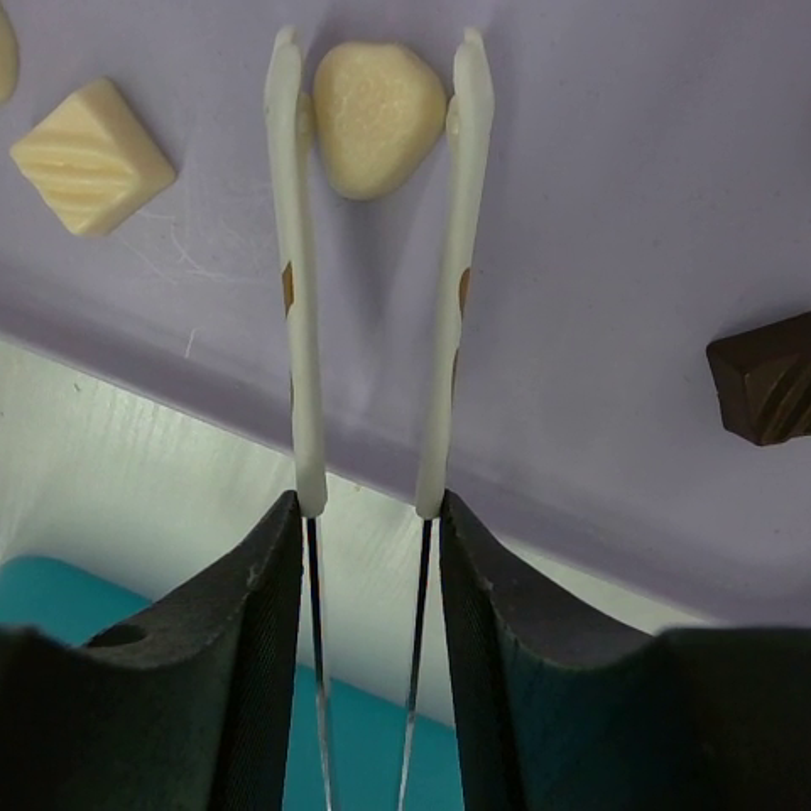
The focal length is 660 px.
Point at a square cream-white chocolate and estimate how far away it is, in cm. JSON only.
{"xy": [90, 159], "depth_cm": 14.5}
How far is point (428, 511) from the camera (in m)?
0.14
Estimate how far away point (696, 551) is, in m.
0.19
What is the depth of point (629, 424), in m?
0.18
